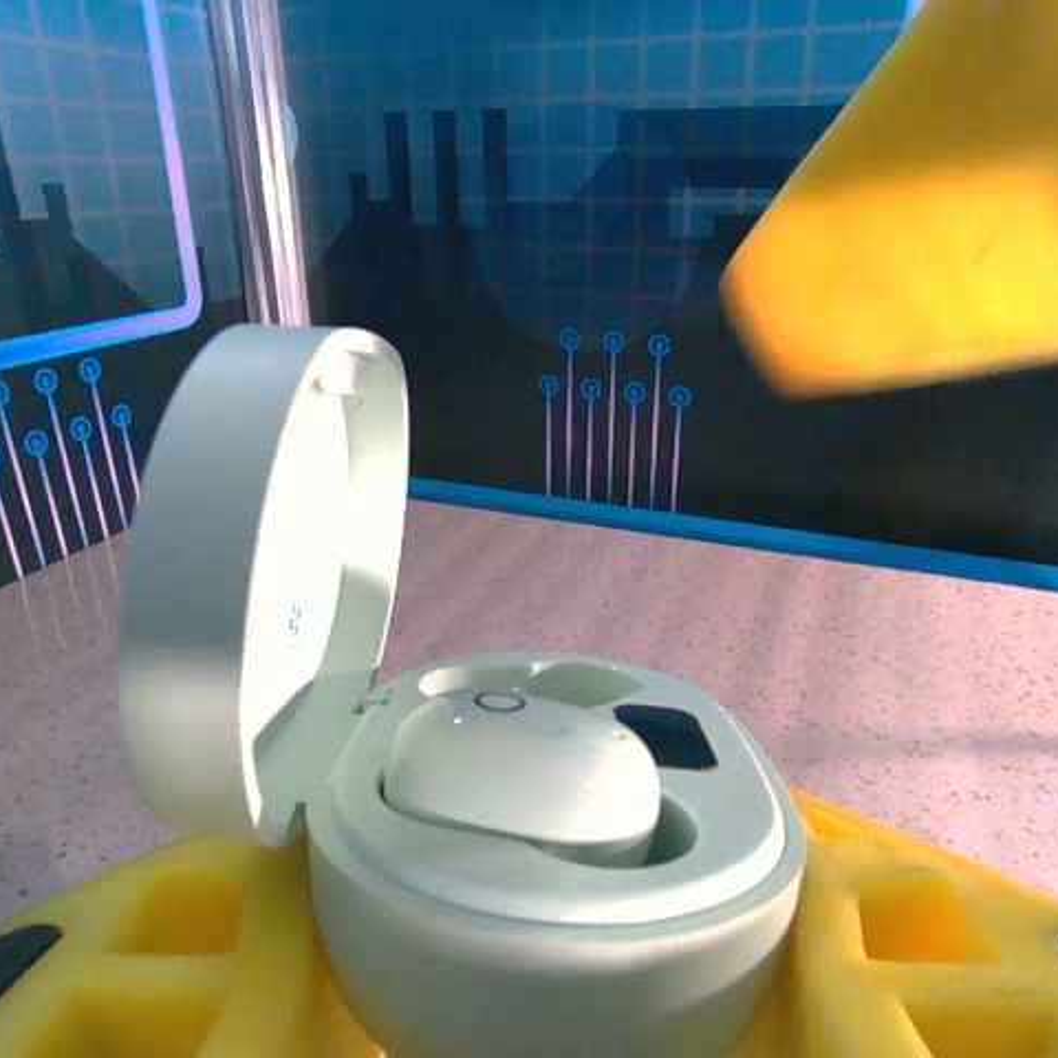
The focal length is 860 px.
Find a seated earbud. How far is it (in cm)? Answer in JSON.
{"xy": [549, 772], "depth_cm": 6.3}
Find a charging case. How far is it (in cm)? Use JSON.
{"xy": [477, 946], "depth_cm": 5.2}
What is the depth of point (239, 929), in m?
0.060
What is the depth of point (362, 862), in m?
0.057
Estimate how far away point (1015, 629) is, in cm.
50.4
